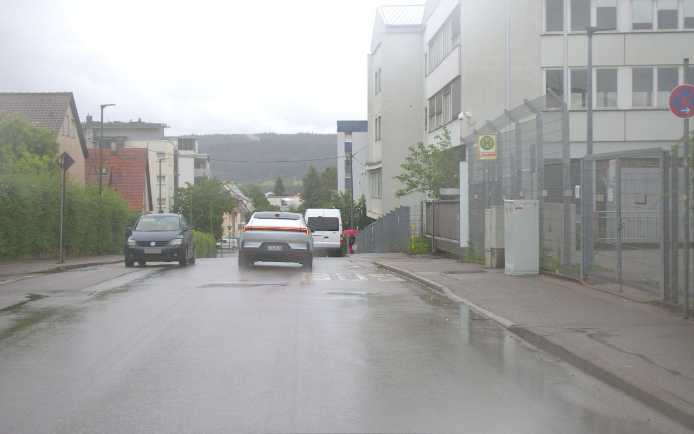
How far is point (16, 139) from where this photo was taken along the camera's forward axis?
46.8 m

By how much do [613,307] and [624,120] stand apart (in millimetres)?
38506

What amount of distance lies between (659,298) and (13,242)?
2038 cm

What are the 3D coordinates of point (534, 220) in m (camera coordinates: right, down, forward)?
(3.78, 0.16, 24.67)

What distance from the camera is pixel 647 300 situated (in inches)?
707

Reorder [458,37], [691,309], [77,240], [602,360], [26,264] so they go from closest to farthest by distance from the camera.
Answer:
1. [602,360]
2. [691,309]
3. [26,264]
4. [77,240]
5. [458,37]

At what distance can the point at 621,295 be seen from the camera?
19.0m

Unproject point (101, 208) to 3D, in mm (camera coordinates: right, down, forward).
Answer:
(-9232, -139, 47075)

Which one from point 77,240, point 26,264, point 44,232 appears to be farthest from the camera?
point 77,240

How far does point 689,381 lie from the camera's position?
10302mm

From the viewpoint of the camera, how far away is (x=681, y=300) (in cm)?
1646

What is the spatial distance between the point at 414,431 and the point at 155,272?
89.8 ft

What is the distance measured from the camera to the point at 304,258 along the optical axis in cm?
3190

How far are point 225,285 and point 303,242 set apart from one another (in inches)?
329

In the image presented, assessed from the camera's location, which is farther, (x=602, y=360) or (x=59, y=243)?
(x=59, y=243)

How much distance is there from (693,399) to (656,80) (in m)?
54.0

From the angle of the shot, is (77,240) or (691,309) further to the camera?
(77,240)

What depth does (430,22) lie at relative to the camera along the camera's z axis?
79742mm

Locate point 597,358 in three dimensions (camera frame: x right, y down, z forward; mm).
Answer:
(2385, 1366, 11692)

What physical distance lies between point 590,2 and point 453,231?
14524mm

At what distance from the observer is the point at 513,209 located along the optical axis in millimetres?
28360

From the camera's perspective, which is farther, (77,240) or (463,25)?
(463,25)

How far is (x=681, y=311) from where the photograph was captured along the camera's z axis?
16182 millimetres
